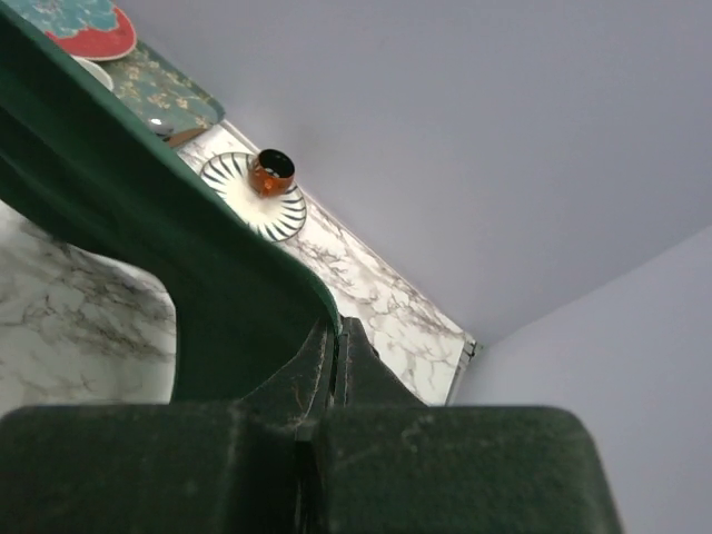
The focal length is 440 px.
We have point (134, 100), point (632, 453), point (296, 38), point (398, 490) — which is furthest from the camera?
point (134, 100)

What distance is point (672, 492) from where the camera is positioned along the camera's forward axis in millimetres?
407

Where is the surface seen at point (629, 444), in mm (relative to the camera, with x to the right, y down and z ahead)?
(300, 194, 479)

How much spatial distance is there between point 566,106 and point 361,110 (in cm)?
32.3

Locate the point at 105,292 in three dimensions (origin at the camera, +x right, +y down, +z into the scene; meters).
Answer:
(-0.343, 0.031, 0.585)

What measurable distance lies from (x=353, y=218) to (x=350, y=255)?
0.259 ft

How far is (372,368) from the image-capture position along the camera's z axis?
0.319 feet

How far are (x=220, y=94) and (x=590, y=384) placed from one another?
81.8 centimetres

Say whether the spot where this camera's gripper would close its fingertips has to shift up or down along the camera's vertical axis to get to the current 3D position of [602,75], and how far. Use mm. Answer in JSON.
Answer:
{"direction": "up", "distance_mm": 276}

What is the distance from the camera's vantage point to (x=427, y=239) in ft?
2.76

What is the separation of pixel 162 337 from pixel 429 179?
0.49 meters

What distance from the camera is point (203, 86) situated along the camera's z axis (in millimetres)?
861

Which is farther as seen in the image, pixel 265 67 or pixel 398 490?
pixel 265 67

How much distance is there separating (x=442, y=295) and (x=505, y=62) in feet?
1.50

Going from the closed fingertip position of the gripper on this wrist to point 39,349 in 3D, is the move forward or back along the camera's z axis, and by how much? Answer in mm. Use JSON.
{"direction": "forward", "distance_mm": 363}

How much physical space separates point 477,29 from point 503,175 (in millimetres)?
219

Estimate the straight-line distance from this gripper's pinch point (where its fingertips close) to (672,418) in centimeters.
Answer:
48.0

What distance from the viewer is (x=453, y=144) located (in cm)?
71.0

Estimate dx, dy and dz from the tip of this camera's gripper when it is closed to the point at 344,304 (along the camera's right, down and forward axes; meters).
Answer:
(-0.021, 0.044, 0.645)

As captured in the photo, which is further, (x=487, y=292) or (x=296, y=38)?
(x=487, y=292)

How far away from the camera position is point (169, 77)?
2.775 feet

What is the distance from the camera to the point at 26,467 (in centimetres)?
3.1

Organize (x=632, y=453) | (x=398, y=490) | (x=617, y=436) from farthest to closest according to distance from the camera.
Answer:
(x=617, y=436) → (x=632, y=453) → (x=398, y=490)

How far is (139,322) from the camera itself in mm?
589

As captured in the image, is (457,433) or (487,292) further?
(487,292)

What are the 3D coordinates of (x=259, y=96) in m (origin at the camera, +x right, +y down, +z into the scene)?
(-0.187, -0.325, 0.818)

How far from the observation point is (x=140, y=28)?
0.85m
